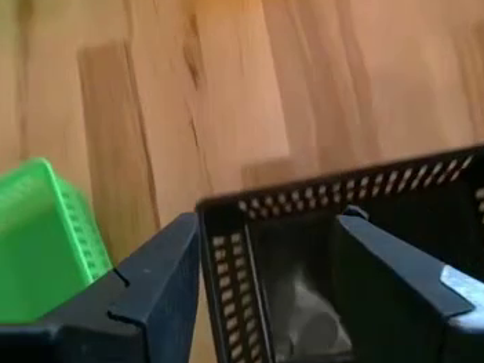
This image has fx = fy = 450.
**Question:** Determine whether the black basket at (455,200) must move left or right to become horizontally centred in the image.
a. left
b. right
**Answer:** a

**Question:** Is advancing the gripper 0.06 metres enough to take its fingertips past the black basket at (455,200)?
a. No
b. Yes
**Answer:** a

